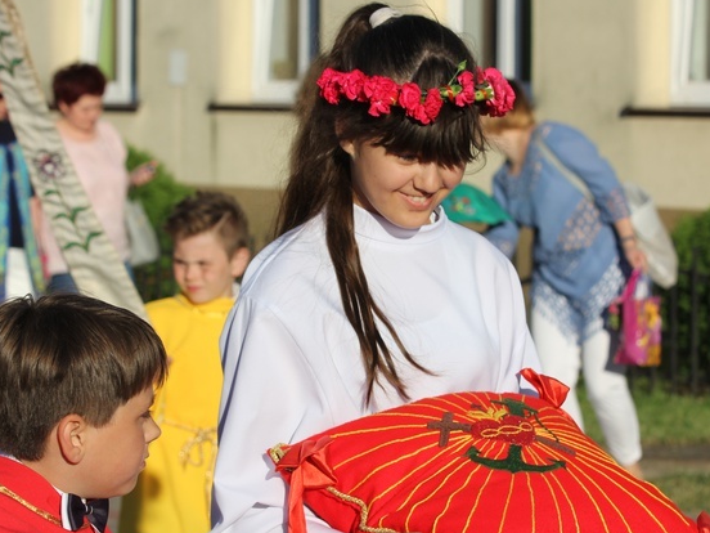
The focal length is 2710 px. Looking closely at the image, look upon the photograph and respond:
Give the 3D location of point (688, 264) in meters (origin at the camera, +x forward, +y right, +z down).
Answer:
(17.75, 2.18, -0.01)

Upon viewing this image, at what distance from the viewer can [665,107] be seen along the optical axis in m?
20.5

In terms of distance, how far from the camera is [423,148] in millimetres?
5131

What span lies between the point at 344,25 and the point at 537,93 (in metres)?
15.7

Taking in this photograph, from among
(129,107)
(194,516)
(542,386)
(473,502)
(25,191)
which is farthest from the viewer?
(129,107)

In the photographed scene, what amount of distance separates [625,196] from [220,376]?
16.1 feet

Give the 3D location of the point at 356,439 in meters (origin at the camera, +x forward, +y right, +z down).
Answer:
(4.86, 0.00, 0.31)

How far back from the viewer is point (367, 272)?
523 cm

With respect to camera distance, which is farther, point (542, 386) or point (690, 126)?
point (690, 126)

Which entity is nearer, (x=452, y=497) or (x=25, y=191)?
(x=452, y=497)

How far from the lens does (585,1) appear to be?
20.6 meters

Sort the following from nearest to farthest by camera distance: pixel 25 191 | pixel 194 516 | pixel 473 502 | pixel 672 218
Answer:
pixel 473 502, pixel 194 516, pixel 25 191, pixel 672 218

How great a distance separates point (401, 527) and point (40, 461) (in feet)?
2.08

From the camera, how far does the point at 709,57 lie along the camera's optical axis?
20.6m

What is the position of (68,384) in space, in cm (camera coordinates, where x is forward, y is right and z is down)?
(460, -49, 20)

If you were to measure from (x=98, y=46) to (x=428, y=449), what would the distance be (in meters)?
22.6

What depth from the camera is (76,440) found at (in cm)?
465

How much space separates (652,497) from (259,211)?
18265 millimetres

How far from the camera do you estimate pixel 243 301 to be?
203 inches

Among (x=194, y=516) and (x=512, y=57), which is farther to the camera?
(x=512, y=57)

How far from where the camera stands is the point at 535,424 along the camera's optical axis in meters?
5.05

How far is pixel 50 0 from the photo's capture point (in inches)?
1052

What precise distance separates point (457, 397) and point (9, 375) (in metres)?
0.89
